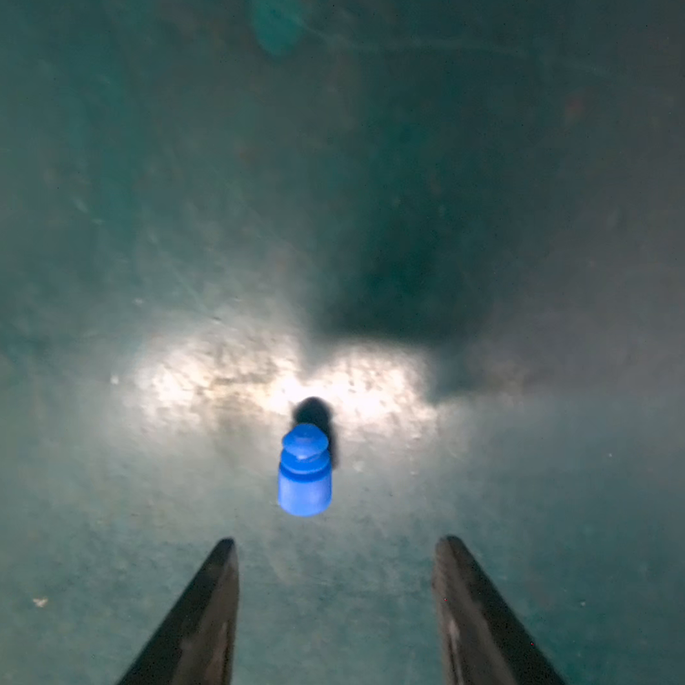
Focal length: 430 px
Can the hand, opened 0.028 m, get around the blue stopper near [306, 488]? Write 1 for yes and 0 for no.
1
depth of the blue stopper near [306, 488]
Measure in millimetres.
About 123 mm.
